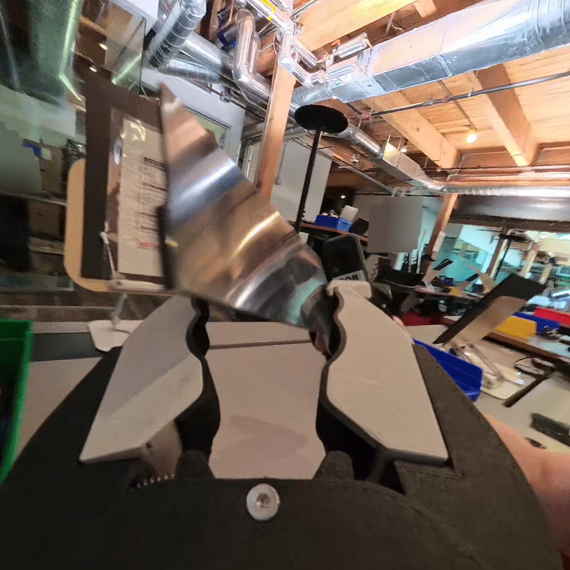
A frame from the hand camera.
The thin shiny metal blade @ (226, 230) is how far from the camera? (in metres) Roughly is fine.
0.08 metres

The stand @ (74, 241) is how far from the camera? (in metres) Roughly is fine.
0.46 metres

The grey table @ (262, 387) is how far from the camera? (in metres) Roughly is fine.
0.53 metres

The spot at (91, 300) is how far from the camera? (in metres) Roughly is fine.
2.76 metres

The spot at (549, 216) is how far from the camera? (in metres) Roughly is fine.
5.30 metres

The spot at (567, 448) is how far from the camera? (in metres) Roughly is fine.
0.59 metres

